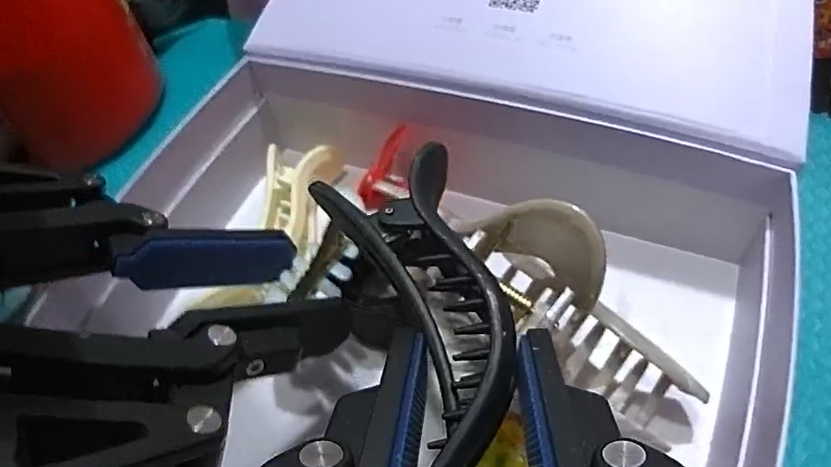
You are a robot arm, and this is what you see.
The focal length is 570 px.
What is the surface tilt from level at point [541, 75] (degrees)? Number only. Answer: 20
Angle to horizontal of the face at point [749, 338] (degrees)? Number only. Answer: 88
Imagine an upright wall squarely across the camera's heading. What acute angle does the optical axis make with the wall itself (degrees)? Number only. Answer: 35
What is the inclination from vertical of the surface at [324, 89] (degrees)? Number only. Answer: 7
